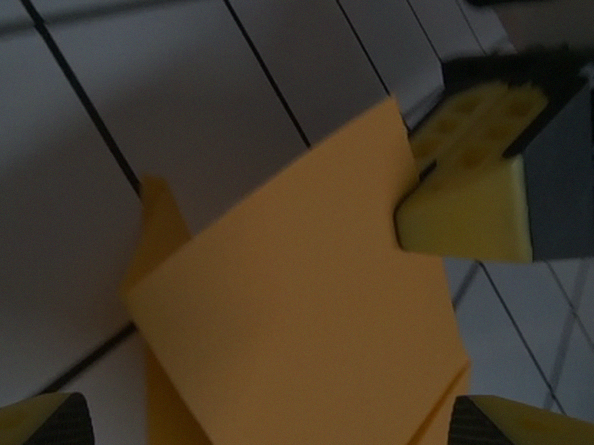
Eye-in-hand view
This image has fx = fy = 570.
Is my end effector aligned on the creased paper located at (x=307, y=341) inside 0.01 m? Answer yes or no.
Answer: no
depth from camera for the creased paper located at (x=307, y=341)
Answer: roughly 0.152 m
